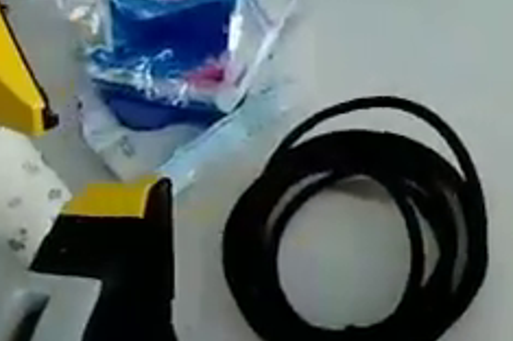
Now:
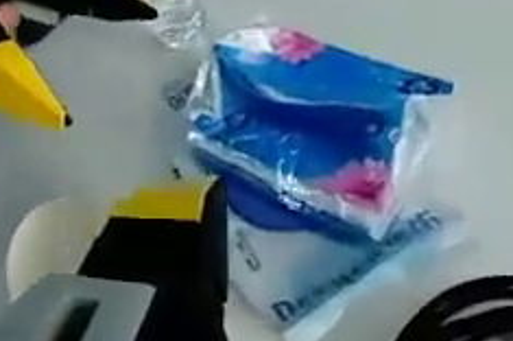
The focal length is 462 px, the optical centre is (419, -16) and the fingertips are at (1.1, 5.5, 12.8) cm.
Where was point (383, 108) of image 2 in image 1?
out of view
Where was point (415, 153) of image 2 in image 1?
[261, 39]
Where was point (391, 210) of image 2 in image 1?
[238, 86]
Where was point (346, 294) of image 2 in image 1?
[193, 155]
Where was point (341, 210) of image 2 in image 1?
[196, 94]
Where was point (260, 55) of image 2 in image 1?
out of view
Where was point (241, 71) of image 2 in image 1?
[126, 7]
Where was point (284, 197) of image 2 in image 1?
[156, 96]
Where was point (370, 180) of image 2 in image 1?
[222, 68]
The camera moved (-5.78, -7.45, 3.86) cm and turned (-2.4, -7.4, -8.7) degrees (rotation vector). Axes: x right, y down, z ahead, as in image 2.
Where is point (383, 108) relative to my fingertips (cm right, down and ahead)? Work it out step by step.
Match in image 1: out of view, so can't triangulate
Estimated depth ≈ 21.1 cm
Right of the camera = (x - centre x) · depth / focal length = (383 - 419) · 21.1 / 462 = -1.6 cm
Down from the camera = (y - centre y) · depth / focal length = (108 - (-16)) · 21.1 / 462 = 5.7 cm
Offset = (right, down, depth) - fingertips = (-1.6, 5.7, 21.1) - (1.1, 5.5, 12.8) = (-2.7, 0.2, 8.3) cm
Between the fingers? no
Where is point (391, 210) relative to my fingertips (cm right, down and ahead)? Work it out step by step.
Match in image 1: (238, 86)
Lens distortion: too large to triangulate
Estimated depth ≈ 19.6 cm
Right of the camera ≈ -1.3 cm
Down from the camera ≈ 10.5 cm
Offset = (right, down, depth) - fingertips = (-1.3, 10.5, 19.6) - (1.1, 5.5, 12.8) = (-2.4, 5.0, 6.8) cm
Between the fingers? no
